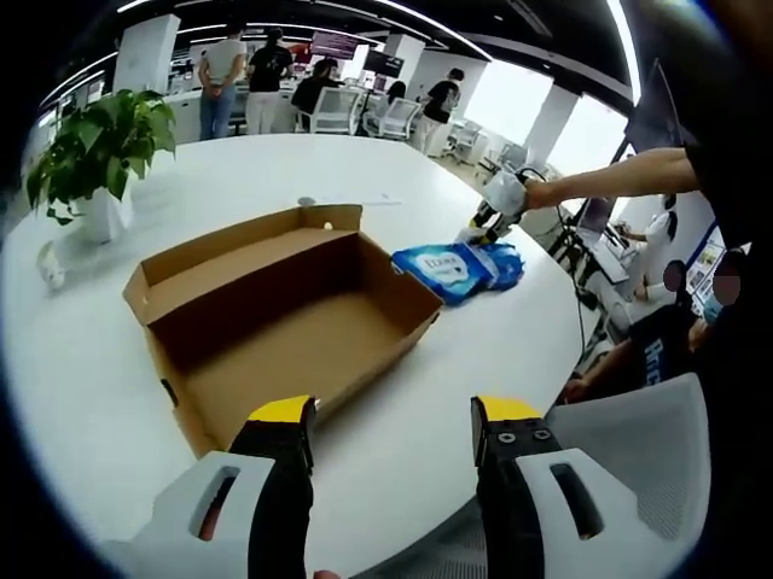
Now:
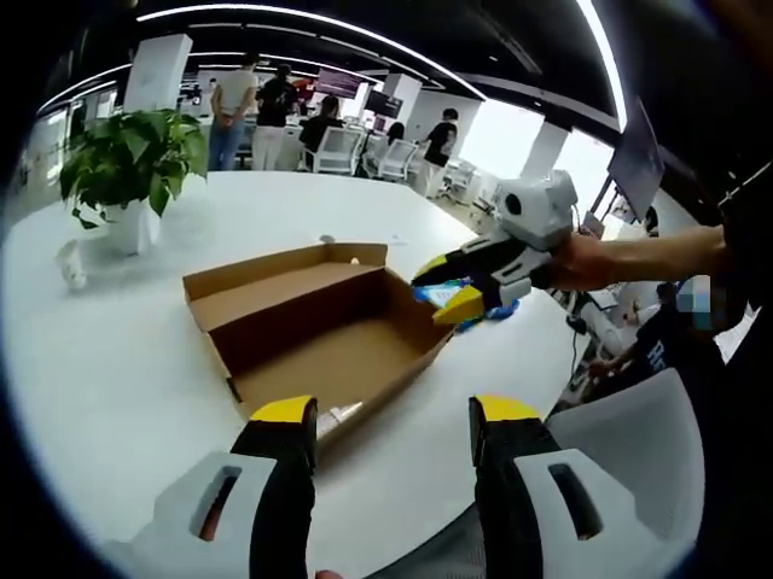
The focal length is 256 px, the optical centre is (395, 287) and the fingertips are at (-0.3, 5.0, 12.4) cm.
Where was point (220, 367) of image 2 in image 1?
[159, 364]
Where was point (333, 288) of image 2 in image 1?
[300, 258]
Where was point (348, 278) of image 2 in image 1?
[316, 245]
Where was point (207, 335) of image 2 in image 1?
[147, 329]
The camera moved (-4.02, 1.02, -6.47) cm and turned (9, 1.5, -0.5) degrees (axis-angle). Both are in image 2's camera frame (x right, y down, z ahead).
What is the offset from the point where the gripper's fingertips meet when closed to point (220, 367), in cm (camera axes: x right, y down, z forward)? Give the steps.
In image 1: (159, 364)
Lens distortion: too large to triangulate
Estimated depth ≈ 19.3 cm
Right of the camera ≈ -16.7 cm
Down from the camera ≈ 7.6 cm
Offset = (right, down, depth) - fingertips = (-16.7, 7.6, 19.3) - (-0.3, 5.0, 12.4) = (-16.4, 2.6, 6.9) cm
Between the fingers? no
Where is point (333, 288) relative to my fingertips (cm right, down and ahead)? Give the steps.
In image 1: (300, 258)
Lens distortion: too large to triangulate
Estimated depth ≈ 34.4 cm
Right of the camera ≈ -8.5 cm
Down from the camera ≈ 0.2 cm
Offset = (right, down, depth) - fingertips = (-8.5, 0.2, 34.4) - (-0.3, 5.0, 12.4) = (-8.2, -4.8, 22.0) cm
Between the fingers? no
